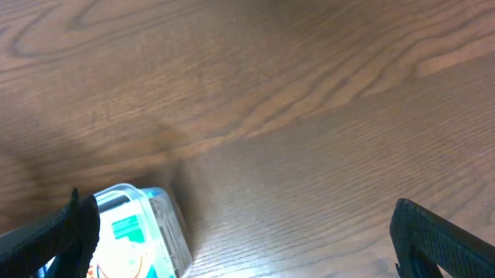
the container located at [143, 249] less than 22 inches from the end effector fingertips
yep
